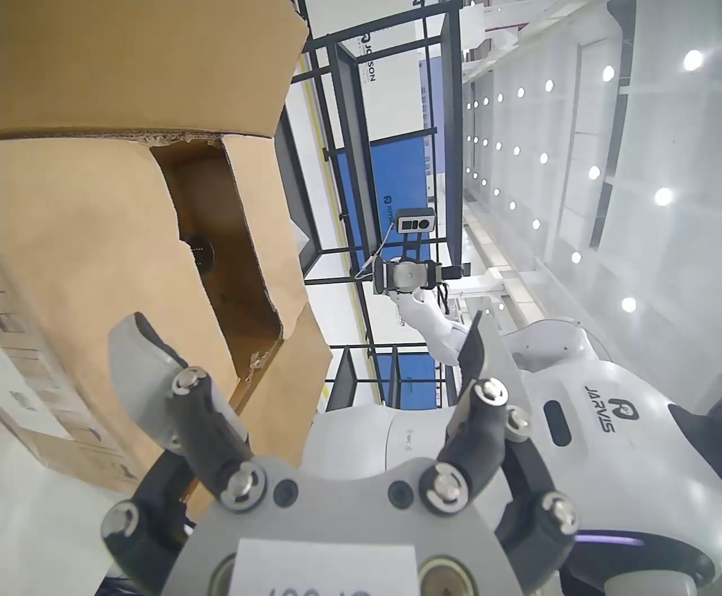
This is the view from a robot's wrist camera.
The distance between the lens and the spot at pixel x=520, y=51 is 4.14 metres.
The distance from the camera to the spot at pixel x=359, y=351 is 3.77 metres.
The spot at pixel x=376, y=112 lies at roughly 2.56 metres from the camera.
Judging by eye, the spot at pixel x=285, y=156 is 1.18 metres from the camera.
